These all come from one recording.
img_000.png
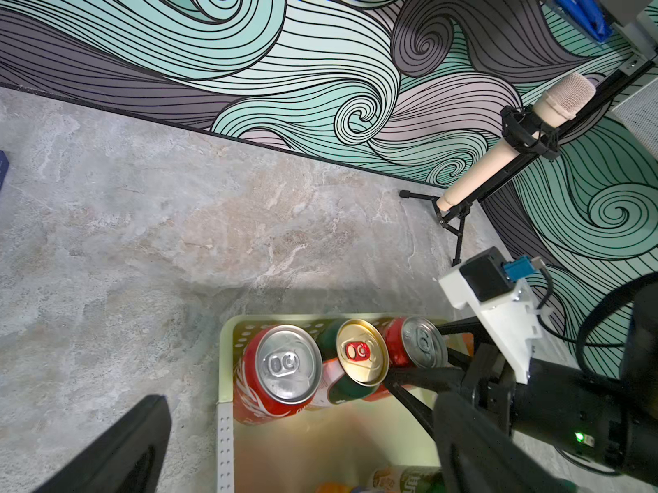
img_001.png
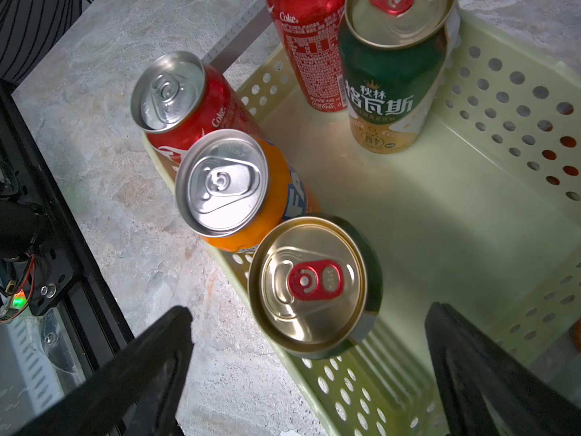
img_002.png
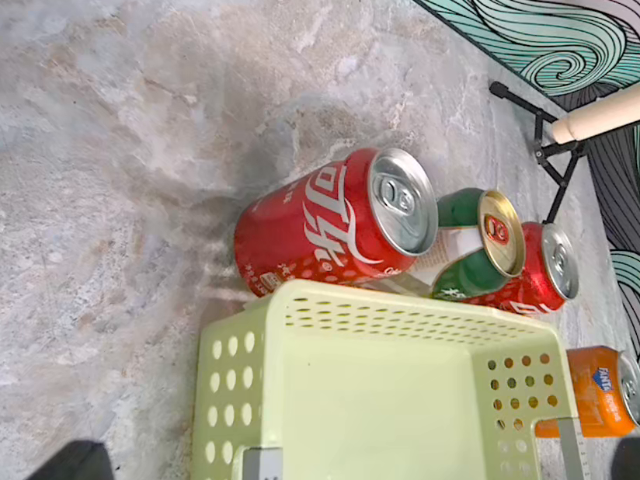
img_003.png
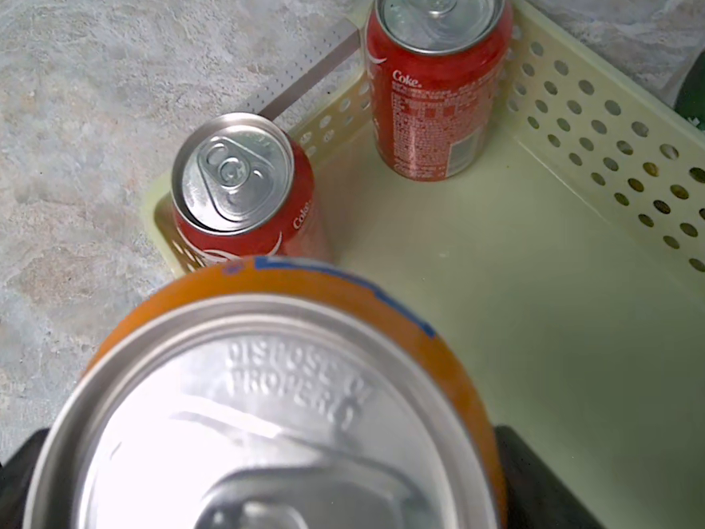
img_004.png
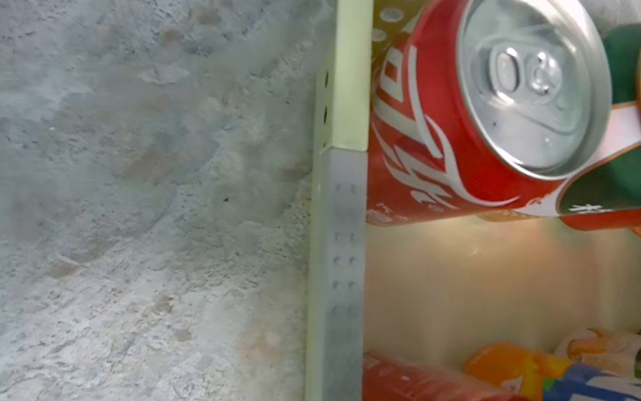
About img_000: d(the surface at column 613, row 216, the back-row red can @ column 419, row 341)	25.3 inches
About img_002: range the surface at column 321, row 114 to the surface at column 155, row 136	5.7 inches
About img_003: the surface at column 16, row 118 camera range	15.2 inches
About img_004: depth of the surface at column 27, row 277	7.2 inches
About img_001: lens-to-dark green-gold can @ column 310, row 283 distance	4.3 inches
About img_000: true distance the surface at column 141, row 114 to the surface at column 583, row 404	24.2 inches
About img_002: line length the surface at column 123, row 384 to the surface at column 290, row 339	4.0 inches
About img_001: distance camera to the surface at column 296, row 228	4.6 inches
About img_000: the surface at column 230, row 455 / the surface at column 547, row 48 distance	30.1 inches
